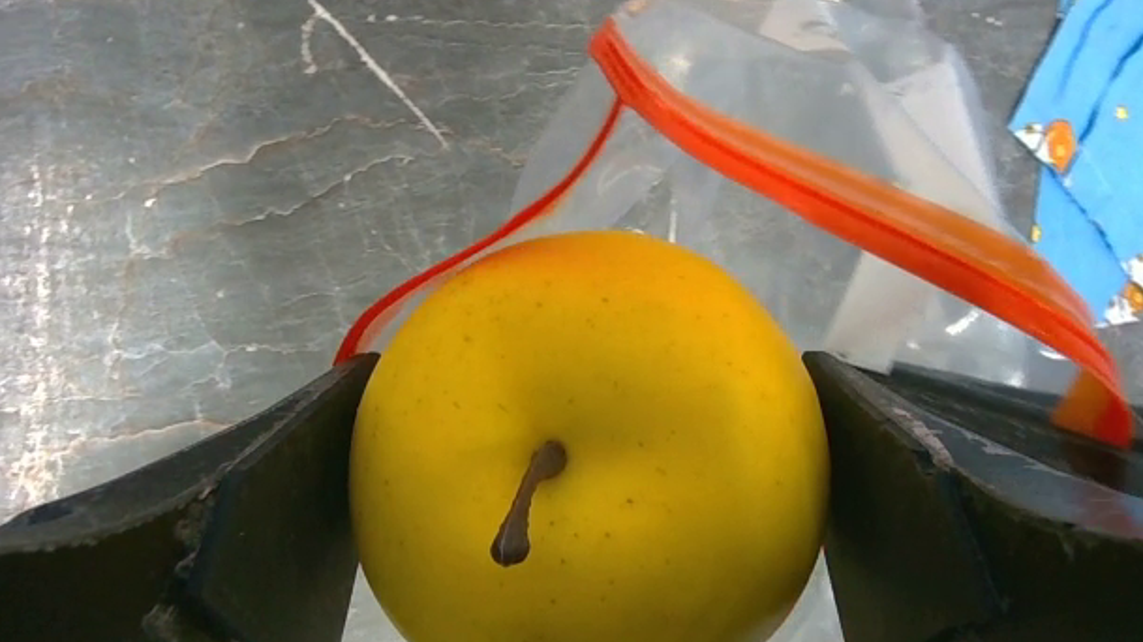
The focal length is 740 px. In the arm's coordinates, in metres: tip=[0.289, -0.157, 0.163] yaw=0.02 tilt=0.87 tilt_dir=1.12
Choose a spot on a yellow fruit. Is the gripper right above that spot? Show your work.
Yellow fruit: pixel (592, 389)
Spot straight below the gripper: (590, 369)
Error right in the picture ~ -0.022 m
Error up in the picture ~ 0.009 m, ignoring height (the point only appears below the landing spot because of the viewpoint)
Picture right, in the arm's axes = (cos(yaw), sin(yaw)) = (cos(0.02), sin(0.02)) = (1.000, 0.020)
Picture up, in the arm's axes = (-sin(yaw), cos(yaw)) = (-0.020, 1.000)
Move = error right * picture right + error up * picture up = -0.022 * (1.000, 0.020) + 0.009 * (-0.020, 1.000) = (-0.022, 0.009) m
Target = tip + move = (0.289, -0.157) + (-0.022, 0.009) = (0.267, -0.148) m
Distance to move = sqrt((-0.022)**2 + 0.009**2) = 0.024 m
Lined up (within 0.02 m)? 0.024 >= 0.02, so no
